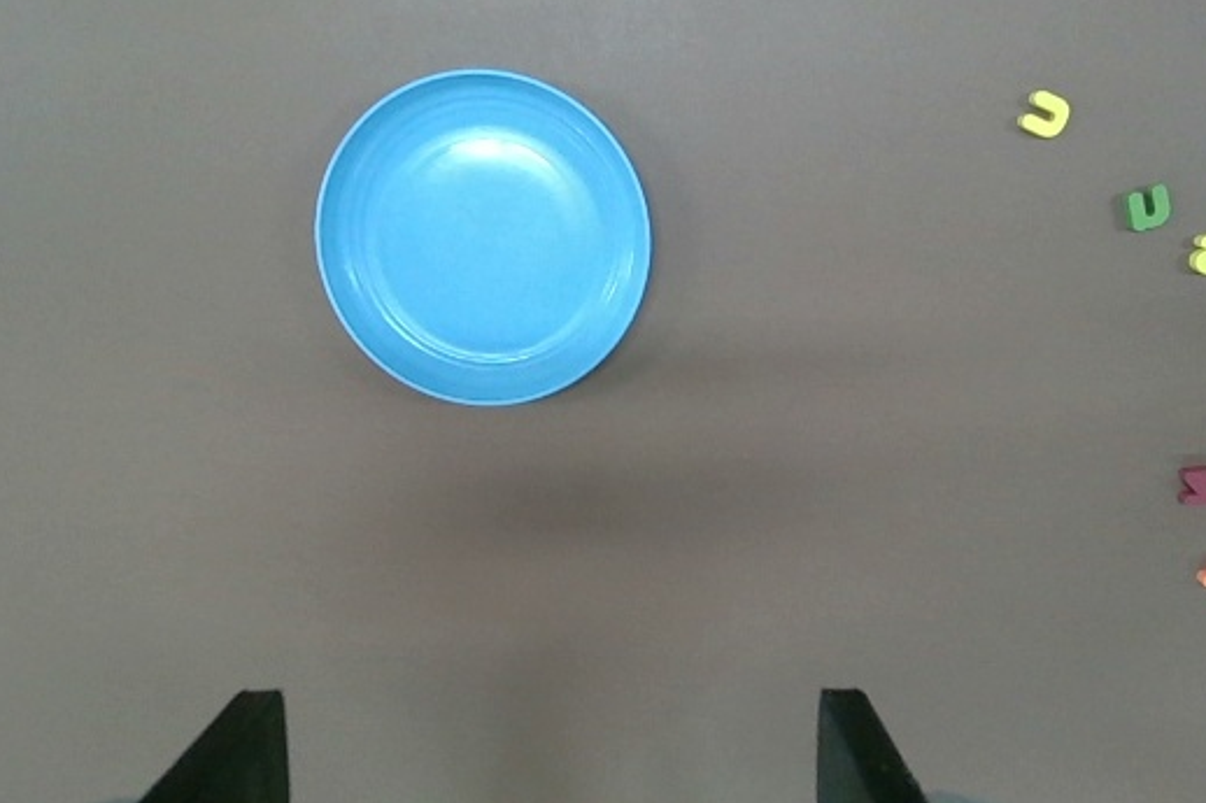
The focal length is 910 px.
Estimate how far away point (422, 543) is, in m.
0.601
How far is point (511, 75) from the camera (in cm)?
49.8
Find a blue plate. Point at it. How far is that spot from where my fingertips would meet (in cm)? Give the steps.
Where the fingertips would meet: at (555, 709), depth ≈ 16.4 cm
Blue plate: at (483, 231), depth ≈ 54.4 cm
Forward = object depth − fingertip depth = 54.4 − 16.4 = 38.0 cm
Right of the fingertips ≈ -6.8 cm
Down from the fingertips ≈ -14.5 cm
Distance = √(forward² + right² + down²) = √(38.0² + (-6.8)² + (-14.5)²) = 41.2 cm
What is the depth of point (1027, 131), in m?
0.532
